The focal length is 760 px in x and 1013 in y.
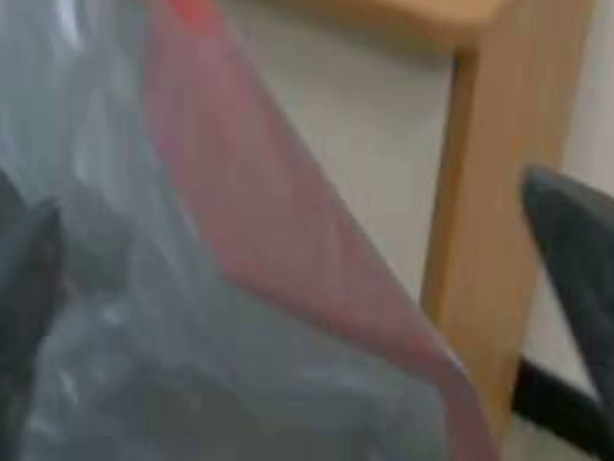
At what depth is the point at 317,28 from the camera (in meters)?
0.449

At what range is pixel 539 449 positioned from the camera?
84.5 cm

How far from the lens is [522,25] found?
47.3 cm

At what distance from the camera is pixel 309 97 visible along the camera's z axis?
0.472 m

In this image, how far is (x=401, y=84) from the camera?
0.434 metres

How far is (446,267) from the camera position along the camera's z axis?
466 millimetres

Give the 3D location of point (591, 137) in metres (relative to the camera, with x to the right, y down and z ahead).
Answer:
(0.265, -0.067, 0.736)

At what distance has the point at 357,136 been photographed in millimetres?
463

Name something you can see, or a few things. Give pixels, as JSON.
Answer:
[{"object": "bag", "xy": [159, 338]}]

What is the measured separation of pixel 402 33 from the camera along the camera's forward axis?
40.6 centimetres

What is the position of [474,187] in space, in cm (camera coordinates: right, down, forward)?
(10.0, -2.0, 47.1)
